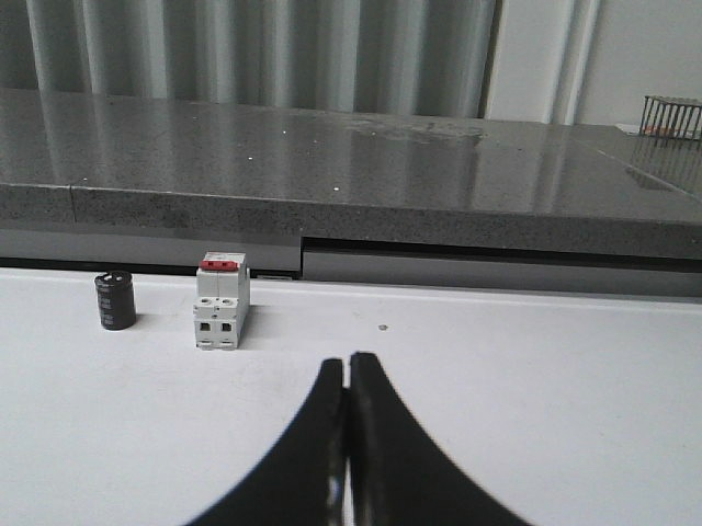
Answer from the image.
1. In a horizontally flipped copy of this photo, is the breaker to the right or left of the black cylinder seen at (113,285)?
left
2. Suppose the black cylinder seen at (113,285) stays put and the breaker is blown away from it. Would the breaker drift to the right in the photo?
yes
